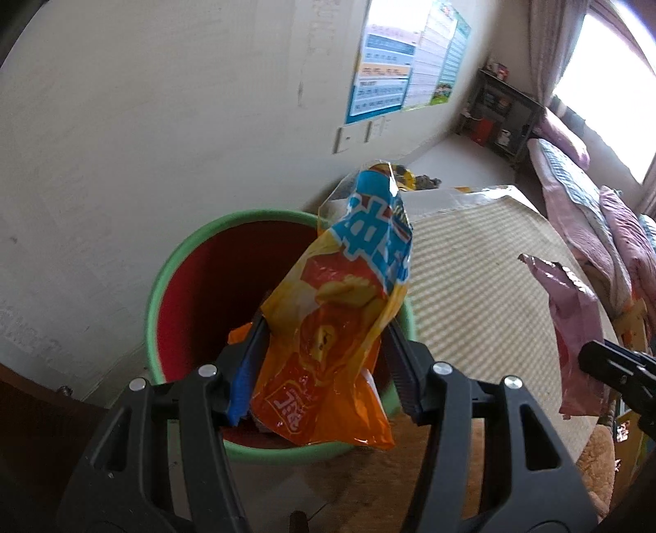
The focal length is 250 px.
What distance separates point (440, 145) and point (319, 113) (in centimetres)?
154.1

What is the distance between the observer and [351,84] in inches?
22.04

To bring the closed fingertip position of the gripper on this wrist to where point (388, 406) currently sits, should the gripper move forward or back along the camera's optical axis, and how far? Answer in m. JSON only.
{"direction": "forward", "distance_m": 0.021}

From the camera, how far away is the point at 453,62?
3.173 feet

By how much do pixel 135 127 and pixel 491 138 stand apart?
2.701 m

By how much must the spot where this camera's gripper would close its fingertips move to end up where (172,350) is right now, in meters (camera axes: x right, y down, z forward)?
(-0.155, 0.059, 0.077)

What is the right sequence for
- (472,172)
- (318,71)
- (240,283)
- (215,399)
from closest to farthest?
(215,399), (240,283), (318,71), (472,172)

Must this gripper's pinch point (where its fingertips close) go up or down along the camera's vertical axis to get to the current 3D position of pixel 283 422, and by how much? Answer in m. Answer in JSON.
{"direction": "down", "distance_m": 0.045}

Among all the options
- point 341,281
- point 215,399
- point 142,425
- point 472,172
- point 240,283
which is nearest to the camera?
point 142,425

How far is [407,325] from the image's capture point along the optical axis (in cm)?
19.8

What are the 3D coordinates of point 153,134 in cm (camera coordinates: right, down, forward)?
(-25.7, -18.2, 27.7)

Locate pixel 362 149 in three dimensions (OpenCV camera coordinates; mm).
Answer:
(130, -387, 842)

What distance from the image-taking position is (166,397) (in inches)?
2.44

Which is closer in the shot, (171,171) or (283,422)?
(283,422)

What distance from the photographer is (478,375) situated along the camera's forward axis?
0.212 m

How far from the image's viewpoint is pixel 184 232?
1.482ft

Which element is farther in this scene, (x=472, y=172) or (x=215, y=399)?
(x=472, y=172)

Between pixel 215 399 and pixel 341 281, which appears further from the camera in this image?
pixel 341 281

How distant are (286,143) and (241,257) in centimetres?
35.9

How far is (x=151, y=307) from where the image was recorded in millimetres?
191

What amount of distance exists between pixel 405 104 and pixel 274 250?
0.935 m

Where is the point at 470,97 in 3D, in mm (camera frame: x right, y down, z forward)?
(1358, -1499, 1721)

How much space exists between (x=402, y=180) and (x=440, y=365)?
0.889 meters

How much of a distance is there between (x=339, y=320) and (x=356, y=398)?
4.0cm

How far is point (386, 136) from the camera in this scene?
0.916 metres

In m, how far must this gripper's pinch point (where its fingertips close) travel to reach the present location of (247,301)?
0.243

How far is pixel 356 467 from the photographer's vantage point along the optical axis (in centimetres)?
12.7
